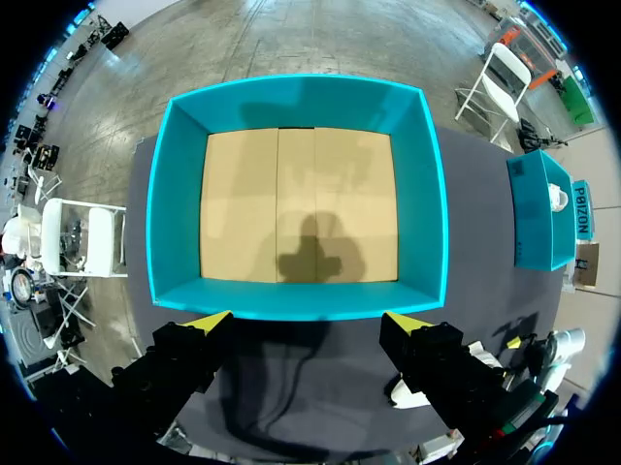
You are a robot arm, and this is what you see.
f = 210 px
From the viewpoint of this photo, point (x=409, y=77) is 111cm away.
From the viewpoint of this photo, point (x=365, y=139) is 34cm away.
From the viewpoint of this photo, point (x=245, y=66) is 107cm away.
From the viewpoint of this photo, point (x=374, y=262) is 34cm away.
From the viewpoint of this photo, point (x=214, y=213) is 34cm away.
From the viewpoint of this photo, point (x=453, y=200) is 35cm away.
